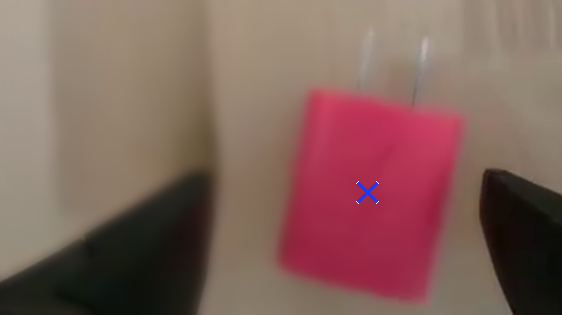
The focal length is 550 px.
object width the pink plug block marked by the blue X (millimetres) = 30
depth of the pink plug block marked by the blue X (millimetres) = 106
